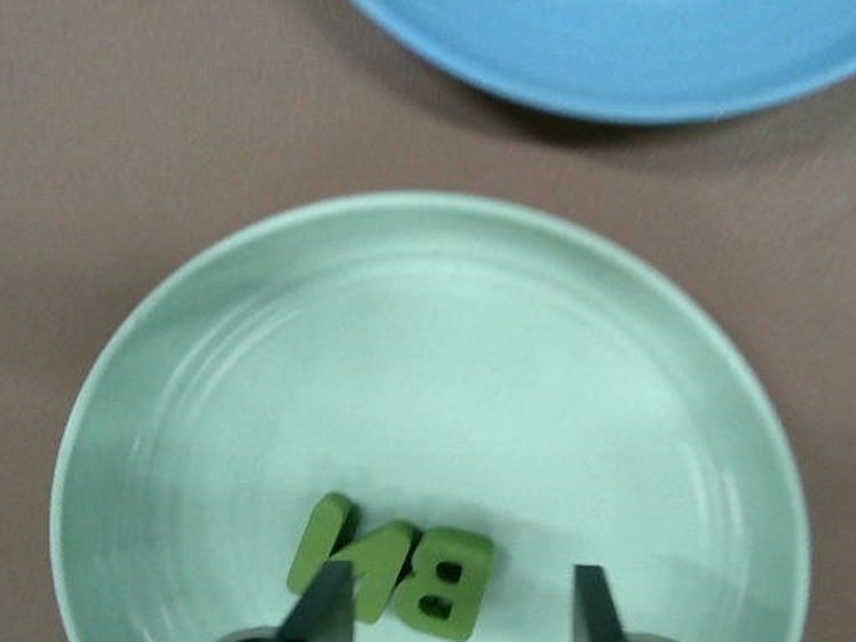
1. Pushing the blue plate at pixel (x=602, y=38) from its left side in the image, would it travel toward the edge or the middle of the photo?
the edge
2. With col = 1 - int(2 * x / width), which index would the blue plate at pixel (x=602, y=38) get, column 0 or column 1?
column 0
